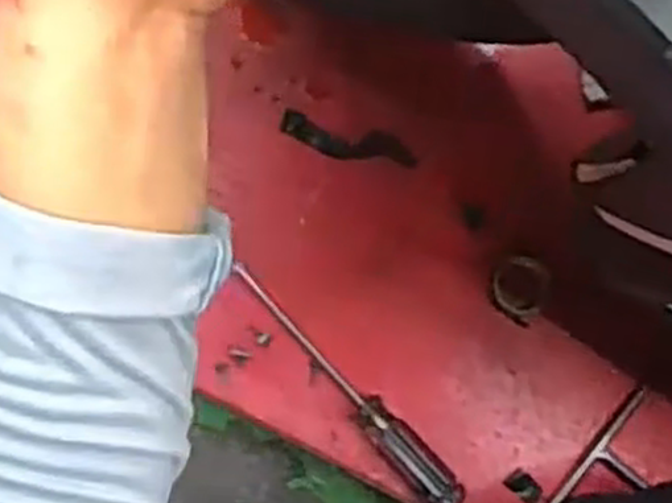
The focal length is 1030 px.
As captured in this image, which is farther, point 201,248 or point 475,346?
point 475,346

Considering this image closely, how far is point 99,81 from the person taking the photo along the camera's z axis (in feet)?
0.877

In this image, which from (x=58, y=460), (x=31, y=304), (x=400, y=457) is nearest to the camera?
(x=31, y=304)

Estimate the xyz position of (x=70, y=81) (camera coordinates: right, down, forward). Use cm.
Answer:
(-6.7, -4.3, 26.5)

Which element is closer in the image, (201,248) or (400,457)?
(201,248)

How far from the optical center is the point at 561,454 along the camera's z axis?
2.600 ft

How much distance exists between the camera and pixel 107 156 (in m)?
0.281

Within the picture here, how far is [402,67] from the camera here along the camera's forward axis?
79.5cm

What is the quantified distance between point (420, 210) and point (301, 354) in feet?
0.466

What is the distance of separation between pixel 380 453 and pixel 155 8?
21.54 inches

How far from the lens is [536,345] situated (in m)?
0.793

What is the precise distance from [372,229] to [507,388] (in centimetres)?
16.1

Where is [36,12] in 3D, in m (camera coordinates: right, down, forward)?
(-0.072, -0.057, 0.253)

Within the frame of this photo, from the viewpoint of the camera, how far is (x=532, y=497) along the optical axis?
789 millimetres

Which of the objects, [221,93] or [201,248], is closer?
[201,248]

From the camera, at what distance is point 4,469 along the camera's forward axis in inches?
12.99

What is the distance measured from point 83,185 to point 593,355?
23.17 inches

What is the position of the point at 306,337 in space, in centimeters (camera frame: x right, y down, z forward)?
(-2.2, 6.5, 78.5)

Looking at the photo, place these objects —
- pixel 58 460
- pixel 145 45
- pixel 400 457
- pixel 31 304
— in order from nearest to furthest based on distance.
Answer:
pixel 145 45 → pixel 31 304 → pixel 58 460 → pixel 400 457

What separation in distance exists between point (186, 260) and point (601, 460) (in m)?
0.559

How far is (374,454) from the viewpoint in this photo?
2.513 ft

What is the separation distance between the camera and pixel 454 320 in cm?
79.0

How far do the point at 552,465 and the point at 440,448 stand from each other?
0.089 m
